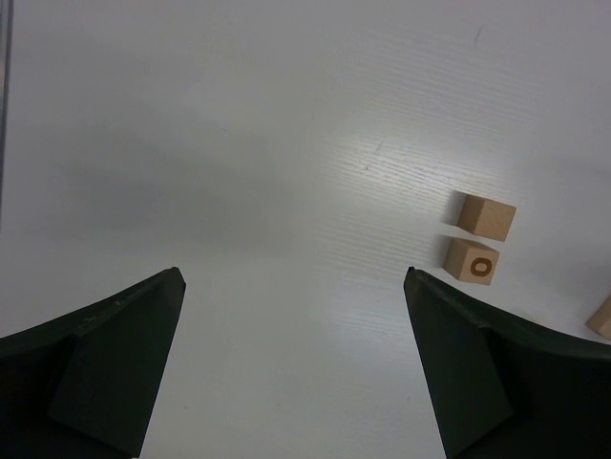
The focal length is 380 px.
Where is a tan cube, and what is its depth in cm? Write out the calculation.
Position in the image: (472, 260)
Endpoints: (447, 254), (495, 269)
Size in pixels = sqrt((495 - 447)^2 + (269 - 254)^2) = 50 px
Actual size: about 4.0 cm
Distance = focal length * actual size / size in pixels = 380 * 4.0 / 50 = 30.4 cm
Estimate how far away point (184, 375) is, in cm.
34.1
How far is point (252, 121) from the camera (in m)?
0.294
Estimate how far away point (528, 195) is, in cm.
32.7
